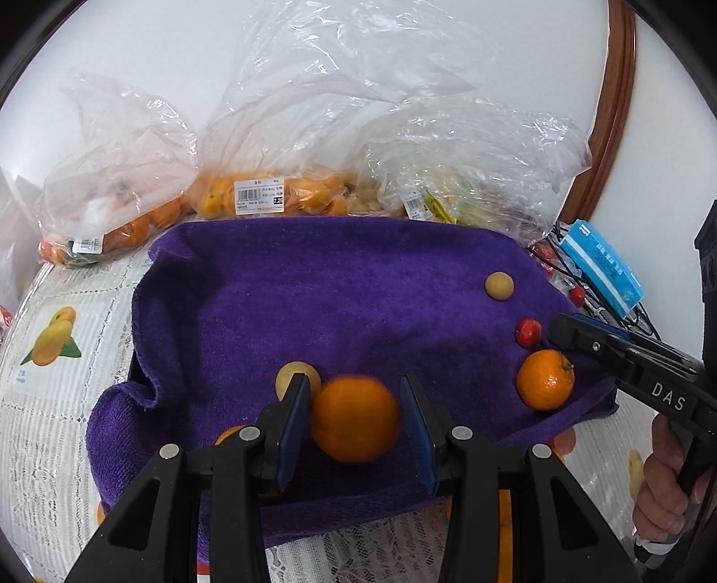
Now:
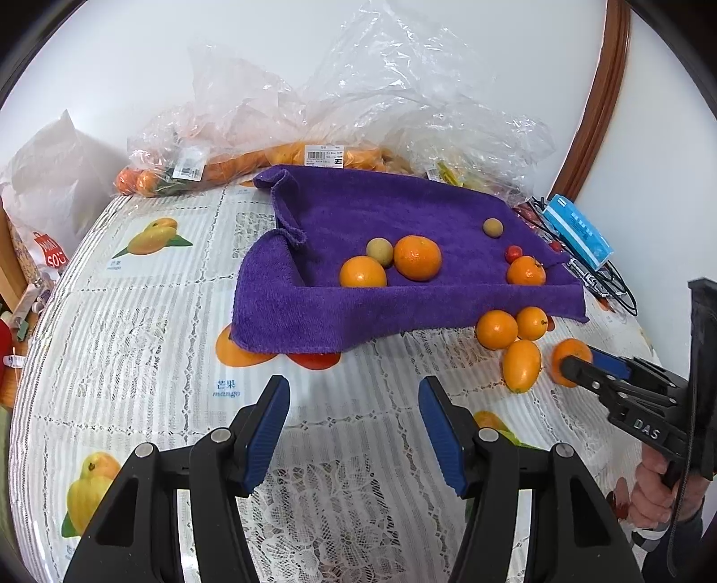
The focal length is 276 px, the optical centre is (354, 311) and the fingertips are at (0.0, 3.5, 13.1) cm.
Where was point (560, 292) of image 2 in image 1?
[589, 404]
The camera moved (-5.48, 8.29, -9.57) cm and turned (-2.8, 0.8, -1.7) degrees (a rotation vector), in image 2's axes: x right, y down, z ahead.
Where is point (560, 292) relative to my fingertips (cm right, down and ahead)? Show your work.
Same point in image 1: (589, 404)
Lens distortion: too large to triangulate
Depth by eye ≈ 23.2 cm
Right of the camera ≈ 21.9 cm
Down from the camera ≈ -2.0 cm
Offset = (right, down, depth) - fingertips = (21.9, -2.0, 23.2) - (0.0, 3.5, 13.1) = (21.9, -5.5, 10.1) cm
Between the fingers? no
